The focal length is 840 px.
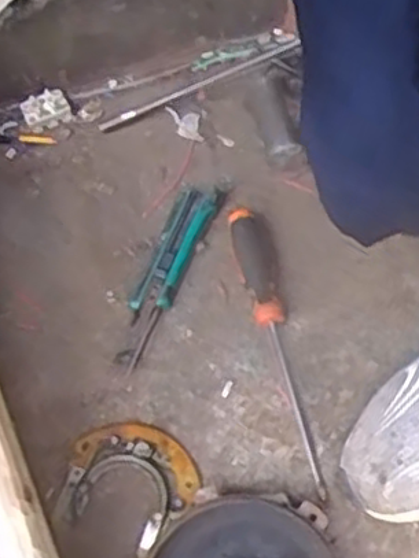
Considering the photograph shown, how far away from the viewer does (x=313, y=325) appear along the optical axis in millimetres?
719

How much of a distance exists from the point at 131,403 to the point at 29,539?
0.502ft

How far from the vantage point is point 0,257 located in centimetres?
78.6

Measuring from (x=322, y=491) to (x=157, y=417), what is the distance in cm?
14.6

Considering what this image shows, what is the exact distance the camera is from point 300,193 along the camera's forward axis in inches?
30.76

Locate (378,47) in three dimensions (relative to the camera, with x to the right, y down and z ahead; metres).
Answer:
(0.058, -0.080, 0.284)

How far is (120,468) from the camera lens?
67.9 cm

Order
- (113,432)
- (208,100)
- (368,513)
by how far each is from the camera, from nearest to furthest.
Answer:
(368,513)
(113,432)
(208,100)

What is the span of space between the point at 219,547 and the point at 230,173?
13.43 inches

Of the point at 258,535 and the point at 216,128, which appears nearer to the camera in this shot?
the point at 258,535

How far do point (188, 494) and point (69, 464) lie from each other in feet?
0.336

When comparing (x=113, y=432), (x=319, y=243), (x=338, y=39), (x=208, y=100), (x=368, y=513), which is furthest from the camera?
(x=208, y=100)

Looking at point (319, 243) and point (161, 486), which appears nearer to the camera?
point (161, 486)

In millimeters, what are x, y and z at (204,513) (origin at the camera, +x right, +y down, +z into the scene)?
(-3, 176, 643)

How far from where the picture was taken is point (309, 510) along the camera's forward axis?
624 mm

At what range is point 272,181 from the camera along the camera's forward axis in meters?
0.772

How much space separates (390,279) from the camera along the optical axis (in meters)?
0.730

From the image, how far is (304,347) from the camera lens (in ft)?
2.327

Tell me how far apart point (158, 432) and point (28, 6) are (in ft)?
1.302

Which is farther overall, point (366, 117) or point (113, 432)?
point (113, 432)

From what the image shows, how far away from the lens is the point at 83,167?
0.829 m

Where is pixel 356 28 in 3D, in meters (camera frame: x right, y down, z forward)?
(0.052, -0.088, 0.290)

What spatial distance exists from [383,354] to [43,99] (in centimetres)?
42.2
